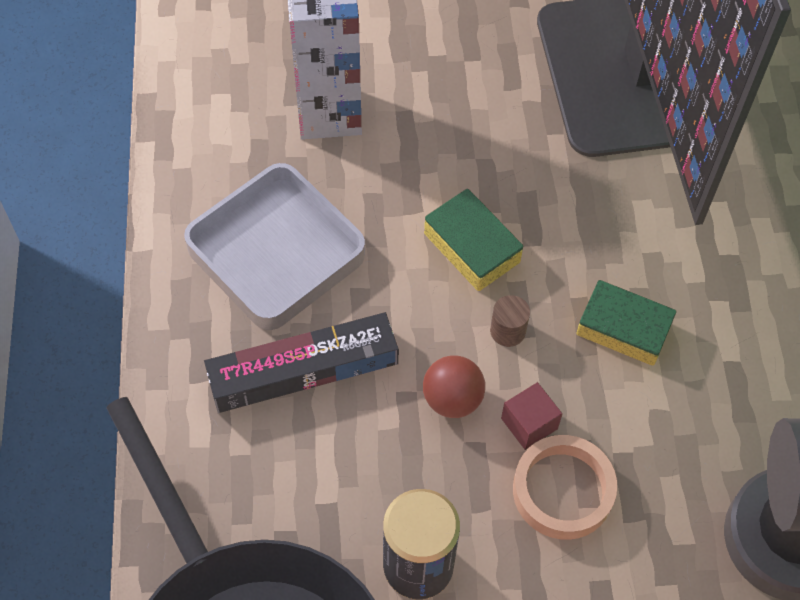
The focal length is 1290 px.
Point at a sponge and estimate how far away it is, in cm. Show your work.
Location: (626, 322)
Edge pixels: (586, 306), (665, 338)
Apparent span = √((665 − 586)² + (338 − 306)²) = 85 px
Real span ≈ 8.5 cm
Distance = focal length × real span / apparent span = 1290 × 8.5 / 85 = 129.0 cm
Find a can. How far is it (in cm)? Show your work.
Location: (420, 543)
Edge pixels: (383, 544), (457, 544)
Apparent span = 457 − 383 = 74 px
Real span ≈ 6.3 cm
Distance = focal length × real span / apparent span = 1290 × 6.3 / 74 = 109.8 cm
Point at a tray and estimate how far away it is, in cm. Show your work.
Location: (275, 245)
Edge pixels: (220, 286), (329, 202)
Apparent span = √((329 − 220)² + (286 − 202)²) = 138 px
Real span ≈ 14.9 cm
Distance = focal length × real span / apparent span = 1290 × 14.9 / 138 = 139.3 cm
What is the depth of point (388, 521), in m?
1.103
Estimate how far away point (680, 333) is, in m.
1.331
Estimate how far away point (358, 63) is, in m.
1.334
